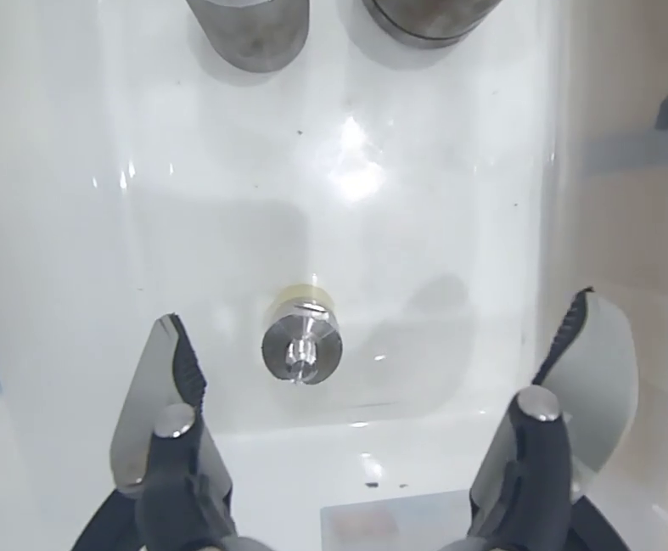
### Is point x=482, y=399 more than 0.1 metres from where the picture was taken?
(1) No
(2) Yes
2

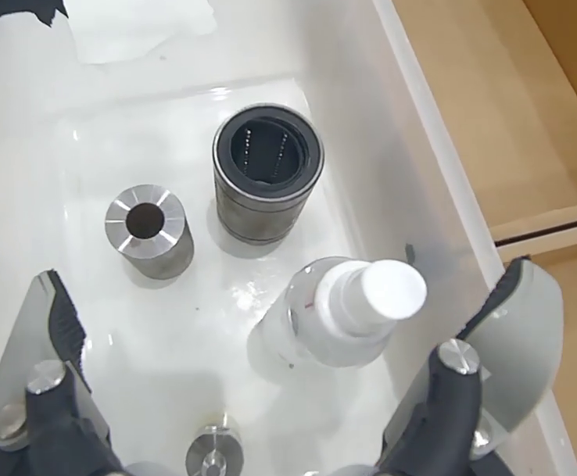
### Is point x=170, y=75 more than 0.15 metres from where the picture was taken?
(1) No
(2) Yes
2

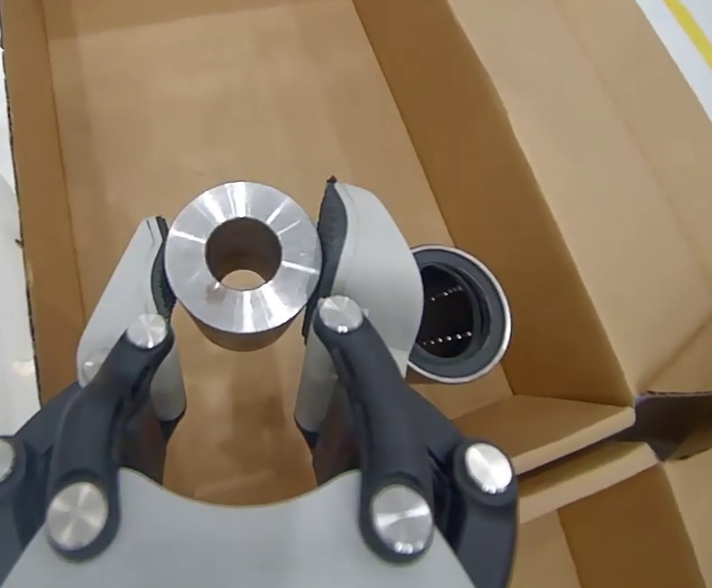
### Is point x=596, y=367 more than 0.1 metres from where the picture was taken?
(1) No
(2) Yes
2

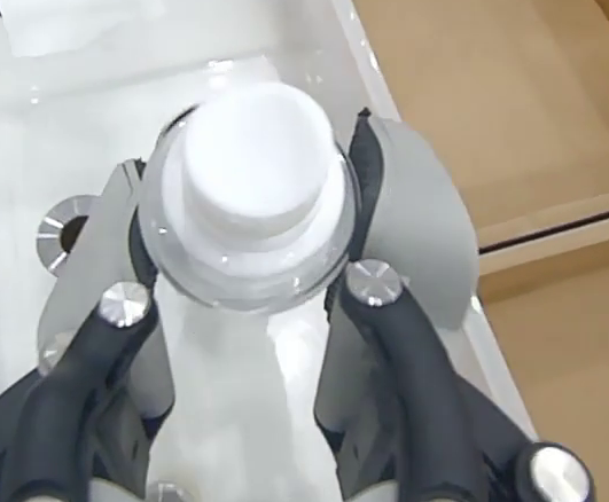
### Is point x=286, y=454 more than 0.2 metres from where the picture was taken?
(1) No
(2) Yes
2

